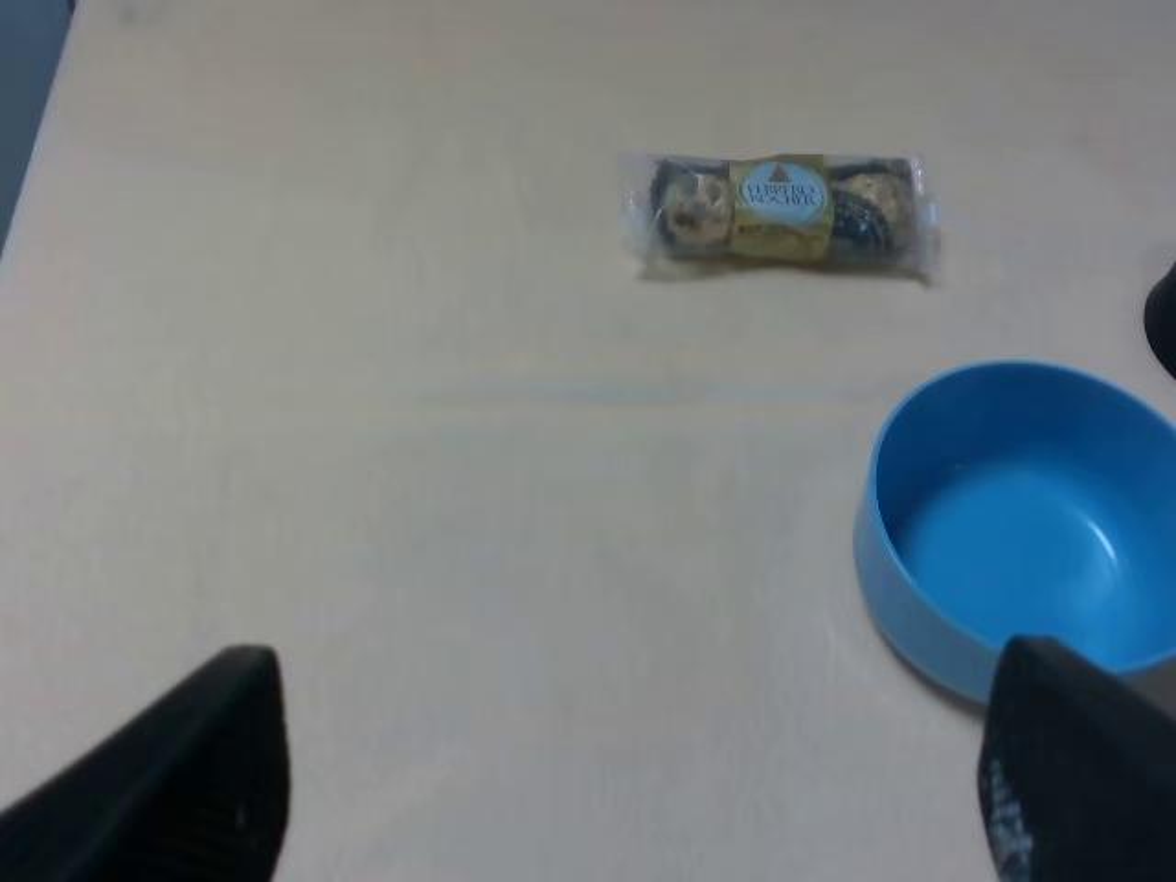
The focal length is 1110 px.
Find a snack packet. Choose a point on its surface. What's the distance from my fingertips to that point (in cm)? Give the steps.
Where the fingertips would meet: pixel (628, 719), depth ≈ 12.4 cm
Snack packet: pixel (835, 212), depth ≈ 43.2 cm
Ahead = object depth - fingertip depth = 43.2 - 12.4 = 30.8 cm
Right of the fingertips ≈ 8.8 cm
Down from the fingertips ≈ -12.1 cm
Total distance = √(ahead² + right² + down²) = √(30.8² + 8.8² + (-12.1)²) = 34.2 cm
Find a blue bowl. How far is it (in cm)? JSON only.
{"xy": [1018, 509], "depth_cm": 39.6}
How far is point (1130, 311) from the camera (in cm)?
46.1
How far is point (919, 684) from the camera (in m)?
0.36
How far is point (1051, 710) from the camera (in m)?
0.11
